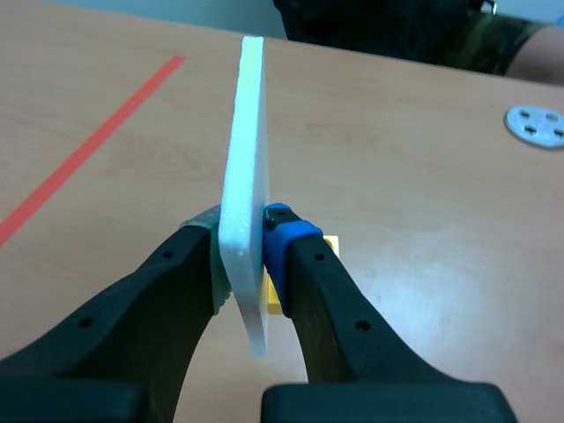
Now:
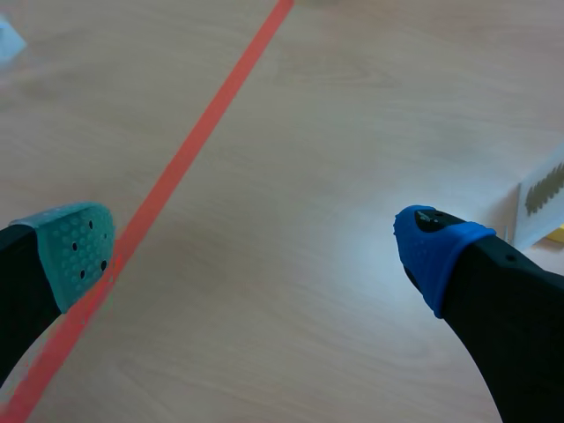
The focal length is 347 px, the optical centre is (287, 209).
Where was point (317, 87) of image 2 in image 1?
[148, 182]
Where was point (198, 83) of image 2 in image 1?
[26, 177]
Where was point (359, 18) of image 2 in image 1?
[206, 116]
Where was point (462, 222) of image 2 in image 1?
on the gripper
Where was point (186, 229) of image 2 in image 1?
out of view
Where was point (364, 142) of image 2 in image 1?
hidden
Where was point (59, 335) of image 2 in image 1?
out of view
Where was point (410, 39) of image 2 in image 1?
hidden
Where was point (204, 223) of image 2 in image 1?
out of view
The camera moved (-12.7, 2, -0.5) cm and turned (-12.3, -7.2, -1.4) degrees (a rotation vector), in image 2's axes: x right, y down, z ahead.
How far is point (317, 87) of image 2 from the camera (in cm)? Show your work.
Same point in image 1: (148, 182)
Lens distortion: small
Corrected for the turn = (148, 182) rotated by (12.3, 7.2, 1.4) degrees = (194, 104)
Parallax in x = 194 - 317 = -123 px
Pixels from centre = 194 - 287 = -93 px
Depth = (focal length * move right - pixels from centre * move ahead) / parallax = (347 * (-12.7) - (-93) * (-0.5)) / (-123) = (-4406.9 - 46.5) / (-123) = -4453.4 / (-123) = 36.2 cm
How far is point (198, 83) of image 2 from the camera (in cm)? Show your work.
Same point in image 1: (26, 177)
Lens distortion: small
Corrected for the turn = (26, 177) rotated by (12.3, 7.2, 1.4) degrees = (81, 99)
Parallax in x = 81 - 198 = -117 px
Pixels from centre = 81 - 287 = -206 px
Depth = (focal length * move right - pixels from centre * move ahead) / parallax = (347 * (-12.7) - (-206) * (-0.5)) / (-117) = (-4406.9 - 103) / (-117) = -4509.9 / (-117) = 38.5 cm
